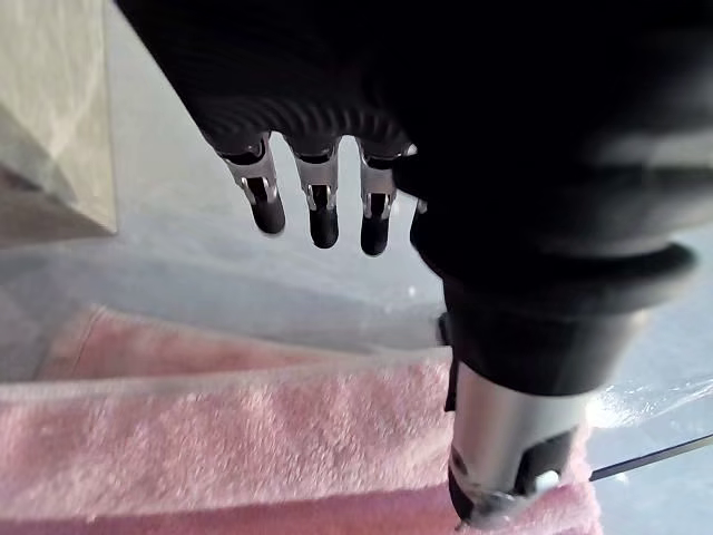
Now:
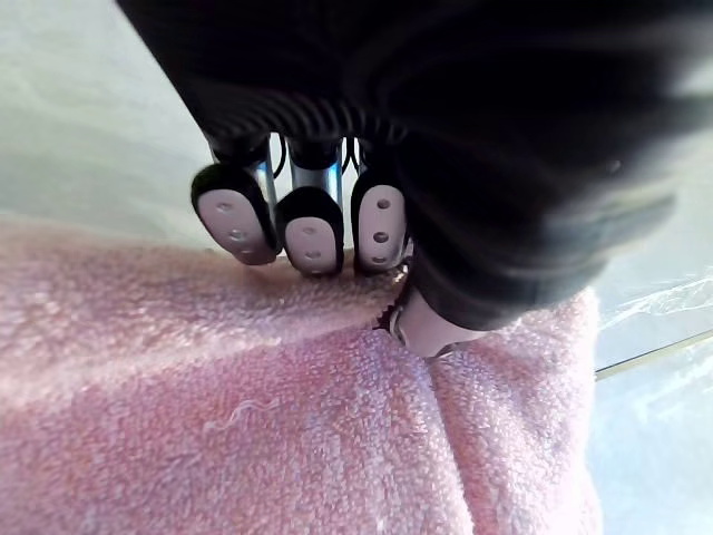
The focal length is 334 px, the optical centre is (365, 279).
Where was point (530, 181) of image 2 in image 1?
on the gripper
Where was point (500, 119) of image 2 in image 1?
on the gripper
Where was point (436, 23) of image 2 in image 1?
on the gripper
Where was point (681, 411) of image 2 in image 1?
out of view
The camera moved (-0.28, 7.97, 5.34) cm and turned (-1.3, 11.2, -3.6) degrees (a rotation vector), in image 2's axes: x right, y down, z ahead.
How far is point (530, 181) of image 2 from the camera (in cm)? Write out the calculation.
In image 1: it moves with the camera, so can't triangulate
Depth ≈ 5.7 cm
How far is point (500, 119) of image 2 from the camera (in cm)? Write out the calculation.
In image 1: it moves with the camera, so can't triangulate
Depth ≈ 5.3 cm
